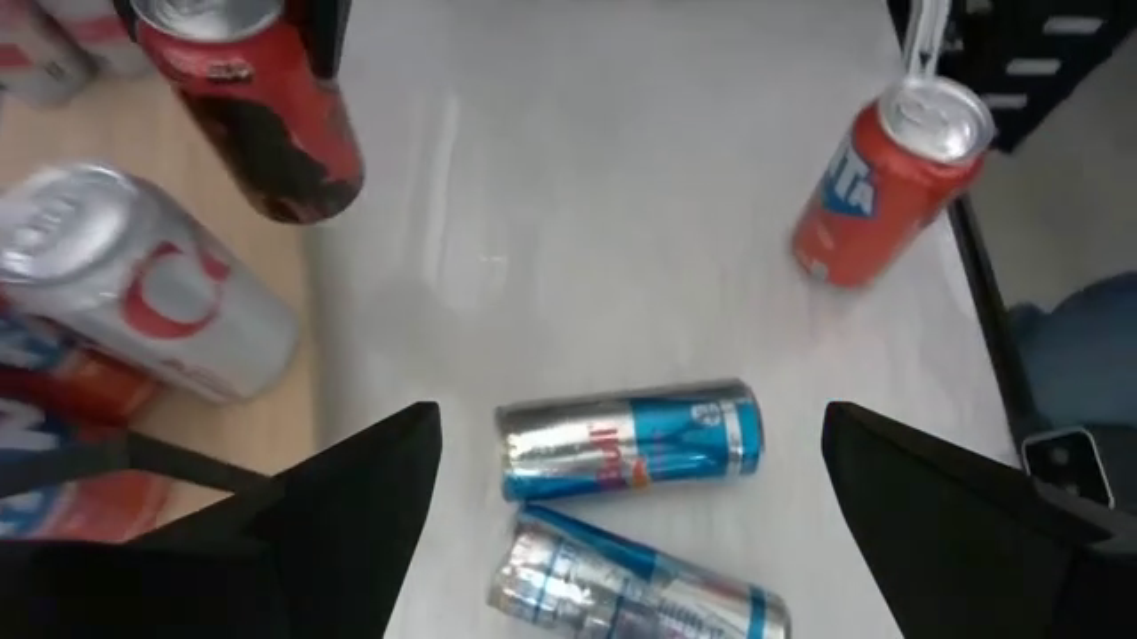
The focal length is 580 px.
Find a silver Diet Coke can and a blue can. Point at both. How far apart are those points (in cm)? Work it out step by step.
Silver Diet Coke can: at (116, 267), depth ≈ 20.2 cm
Blue can: at (636, 437), depth ≈ 28.7 cm
Gap in the image plane ≈ 20.8 cm
Depth gap = 28.7 - 20.2 = 8.5 cm
Total distance = sqrt(gap in the image plane^2 + depth gap^2) = sqrt(20.8^2 + 8.5^2) = 22.5 cm
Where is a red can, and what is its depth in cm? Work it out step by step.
Position in the image: (906, 162)
Edges: (846, 137), (930, 221)
Size in the image = sqrt((930 - 846)^2 + (221 - 137)^2) = 119 px
Real size ≈ 6.2 cm
Distance = focal length * real size / size in the image = 580 * 6.2 / 119 = 30.2 cm
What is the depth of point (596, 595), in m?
0.257
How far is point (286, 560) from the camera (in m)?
0.061
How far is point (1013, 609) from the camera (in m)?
0.065
